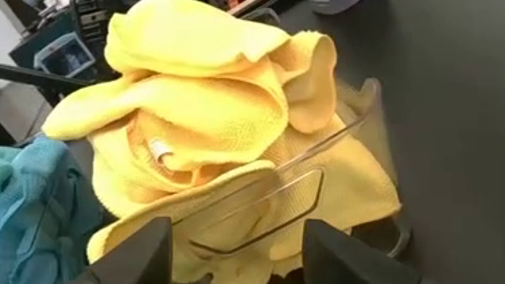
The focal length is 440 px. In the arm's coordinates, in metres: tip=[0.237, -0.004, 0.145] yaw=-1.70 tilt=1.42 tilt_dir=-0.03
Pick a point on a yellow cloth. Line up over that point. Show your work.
Yellow cloth: at (217, 108)
Going straight down, the gripper lands: below the image
Error right in the image ~ -0.015 m
Error up in the image ~ 0.139 m
Image right, in the arm's axes = (cos(yaw), sin(yaw)) = (cos(-1.70), sin(-1.70)) = (-0.129, -0.992)
Image up, in the arm's axes = (-sin(yaw), cos(yaw)) = (0.992, -0.129)
Move = error right * image right + error up * image up = -0.015 * (-0.129, -0.992) + 0.139 * (0.992, -0.129) = (0.140, -0.003) m
New position = tip + move = (0.237, -0.004) + (0.140, -0.003) = (0.377, -0.007) m
Length of the move = sqrt(0.140**2 + (-0.003)**2) = 0.140 m
Lined up before moving (within 0.02 m)? 0.140 >= 0.02, so no
